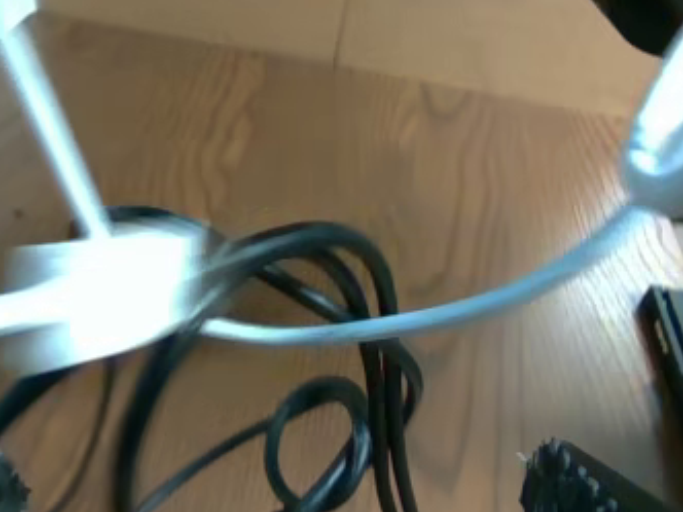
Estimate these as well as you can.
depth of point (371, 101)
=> 82.7 cm
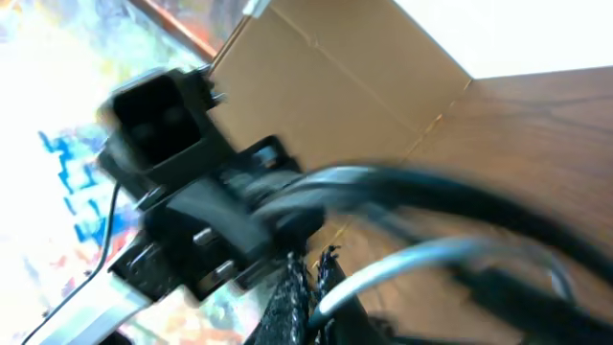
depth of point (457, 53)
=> 84.1 cm
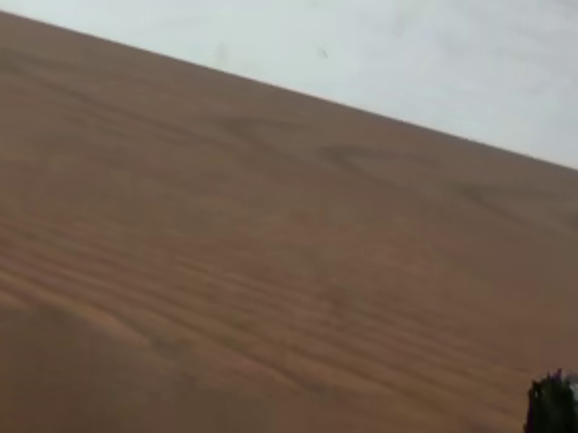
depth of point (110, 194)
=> 40.6 cm
